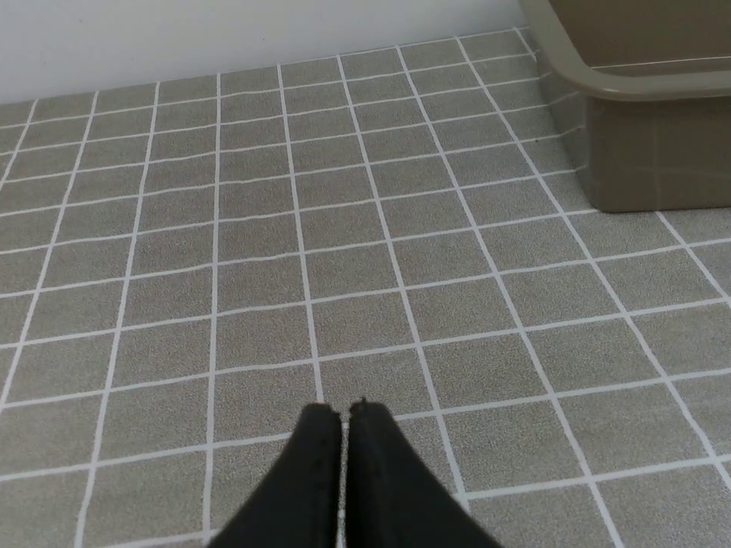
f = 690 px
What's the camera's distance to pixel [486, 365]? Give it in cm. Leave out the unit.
31.1
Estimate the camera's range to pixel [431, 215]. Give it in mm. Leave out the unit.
395
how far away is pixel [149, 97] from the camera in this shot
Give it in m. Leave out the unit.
0.516
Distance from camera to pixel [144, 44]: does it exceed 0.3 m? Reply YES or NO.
YES
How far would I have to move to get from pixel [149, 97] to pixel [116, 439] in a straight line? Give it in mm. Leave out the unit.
314
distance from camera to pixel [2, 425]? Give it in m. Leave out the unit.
0.290
